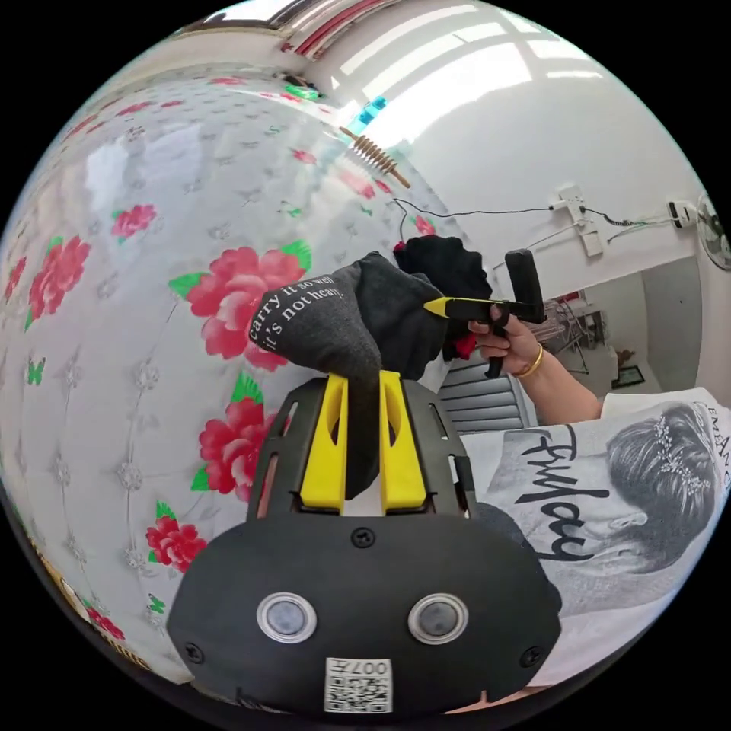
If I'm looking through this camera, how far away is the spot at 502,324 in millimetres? 229
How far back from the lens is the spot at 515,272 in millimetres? 225
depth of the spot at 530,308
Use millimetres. 227
